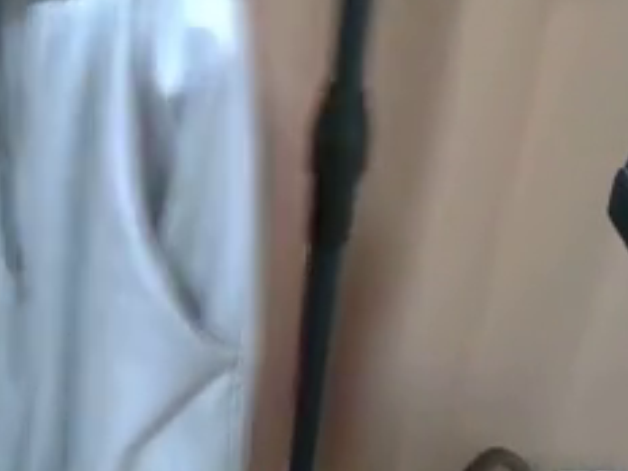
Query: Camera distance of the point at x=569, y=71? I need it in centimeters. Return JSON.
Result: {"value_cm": 81.5}
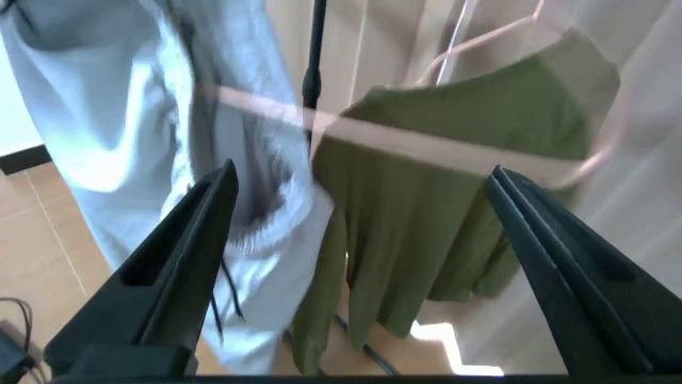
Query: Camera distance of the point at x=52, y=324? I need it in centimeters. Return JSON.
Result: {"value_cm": 109.3}
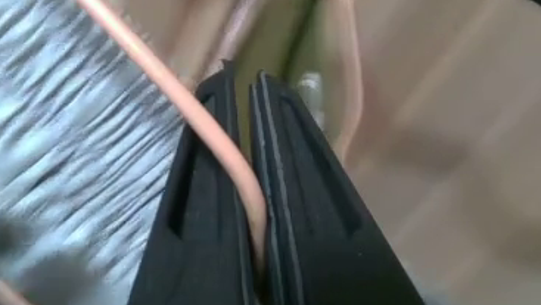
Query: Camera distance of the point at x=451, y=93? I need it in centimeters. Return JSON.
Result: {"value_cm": 60.5}
